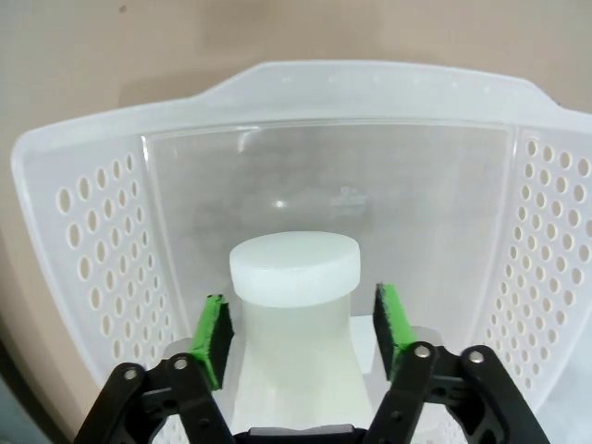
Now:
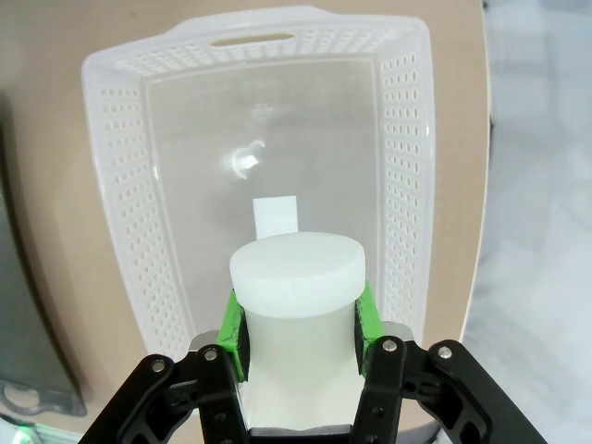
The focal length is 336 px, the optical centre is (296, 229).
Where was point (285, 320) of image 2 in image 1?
moved
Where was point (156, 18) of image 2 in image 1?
[162, 16]
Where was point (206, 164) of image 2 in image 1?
hidden
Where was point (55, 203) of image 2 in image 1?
[28, 298]
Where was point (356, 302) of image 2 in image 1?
moved
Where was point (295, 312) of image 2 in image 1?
moved
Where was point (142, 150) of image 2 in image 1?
[148, 258]
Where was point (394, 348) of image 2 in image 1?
on the gripper
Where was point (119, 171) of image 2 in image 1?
[117, 328]
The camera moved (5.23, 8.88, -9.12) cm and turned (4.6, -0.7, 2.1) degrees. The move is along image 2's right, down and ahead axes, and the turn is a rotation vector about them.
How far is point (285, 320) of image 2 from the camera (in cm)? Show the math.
In image 1: it moved, so can't triangulate
Depth by eye ≈ 11.8 cm
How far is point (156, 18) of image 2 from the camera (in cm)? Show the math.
In image 1: (162, 16)
Lens distortion: too large to triangulate
Depth by eye ≈ 21.2 cm
